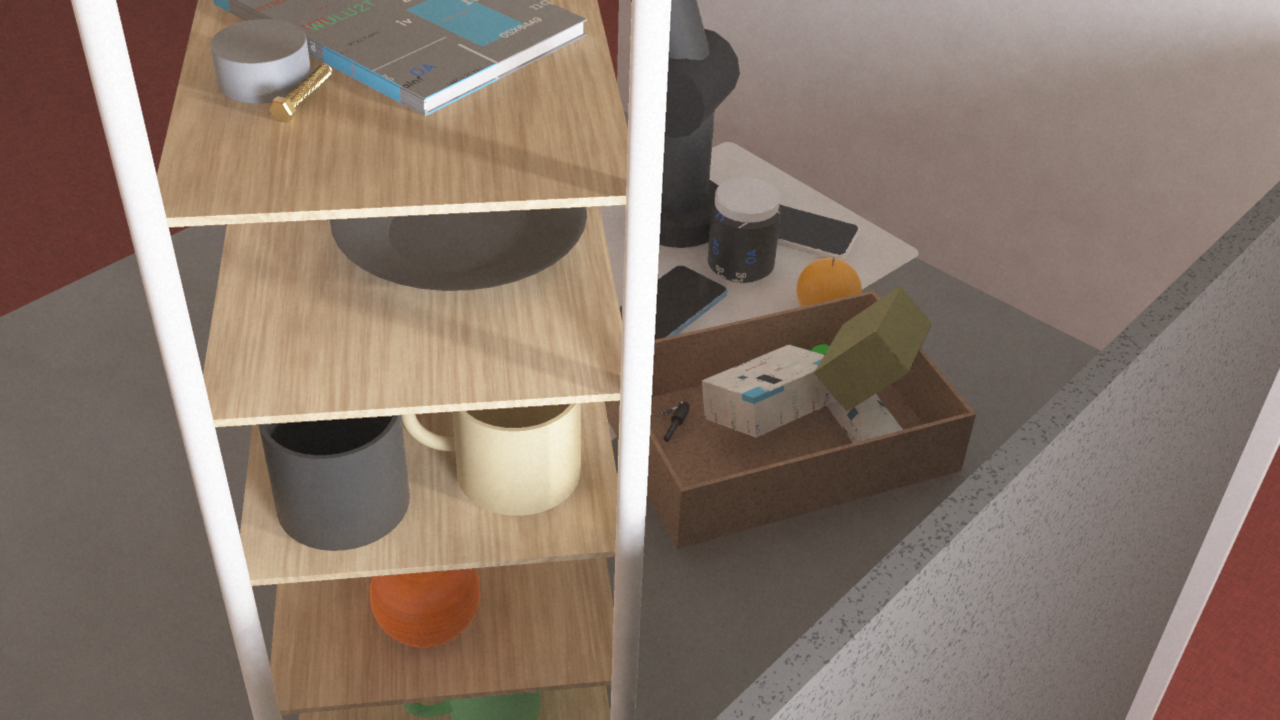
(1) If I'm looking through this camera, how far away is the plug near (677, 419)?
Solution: 1.37 meters
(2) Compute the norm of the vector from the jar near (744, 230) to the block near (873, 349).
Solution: 0.30 meters
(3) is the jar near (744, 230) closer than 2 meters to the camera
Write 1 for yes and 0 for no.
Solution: 1
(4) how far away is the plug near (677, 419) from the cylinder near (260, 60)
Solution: 0.70 meters
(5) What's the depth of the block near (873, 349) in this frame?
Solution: 1.26 meters
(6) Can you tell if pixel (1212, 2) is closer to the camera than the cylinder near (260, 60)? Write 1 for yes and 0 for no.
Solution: 0
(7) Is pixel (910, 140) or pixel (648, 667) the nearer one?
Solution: Pixel (648, 667)
